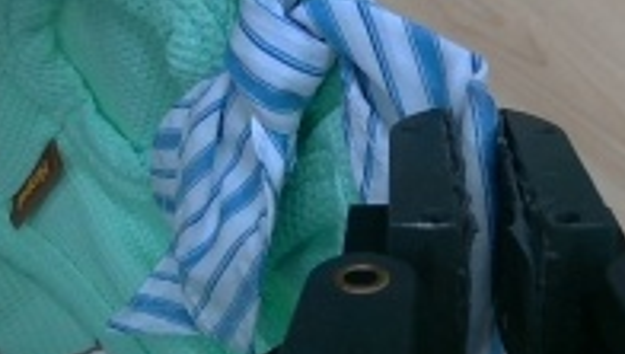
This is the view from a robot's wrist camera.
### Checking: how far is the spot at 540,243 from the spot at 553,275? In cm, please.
0.3

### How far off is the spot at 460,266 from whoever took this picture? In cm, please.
7.3

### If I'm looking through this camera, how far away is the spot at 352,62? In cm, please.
10.1

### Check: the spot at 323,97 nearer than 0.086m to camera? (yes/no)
no

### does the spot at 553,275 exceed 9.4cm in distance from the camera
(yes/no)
no

